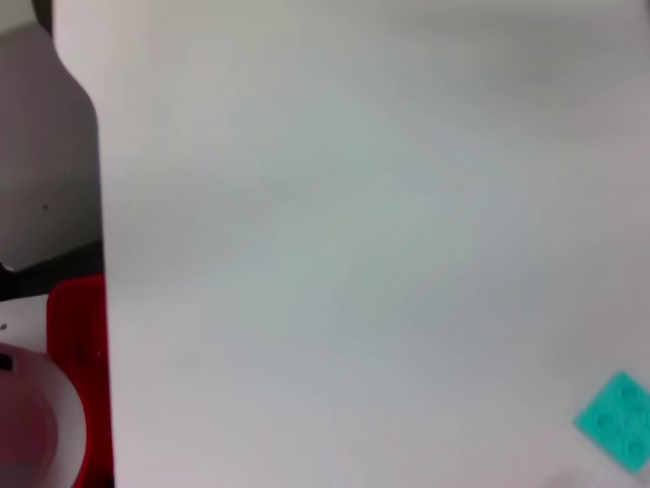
Question: Estimate depth: the spot at pixel (x=563, y=468). (Unit: centimetres)
Answer: Roughly 27.3 cm from the viewpoint.

Question: What's the range from the camera to the spot at pixel (x=416, y=436)? (Unit: centimetres)
Answer: Roughly 28.2 cm.

Question: Nearer to camera: the spot at pixel (x=102, y=383), or the spot at pixel (x=207, y=314)?
Answer: Pretty sure it's the spot at pixel (x=207, y=314).

Question: If I'm looking through this camera, how far away is the spot at pixel (x=528, y=311)? (Unit: centimetres)
Answer: The spot at pixel (x=528, y=311) sits about 29.4 cm away.

Question: Estimate, in the real 3D scene, the distance from the spot at pixel (x=207, y=314) to the spot at pixel (x=528, y=311). (Unit: centimetres)
Answer: It comes to 15.6 cm.

Question: How far does the spot at pixel (x=335, y=307) lie from the point of view of this shot? (Unit: centimetres)
Answer: The spot at pixel (x=335, y=307) sits about 30.2 cm away.

Question: distance camera the spot at pixel (x=406, y=244)
(Unit: centimetres)
Answer: Its depth is about 30.9 cm.

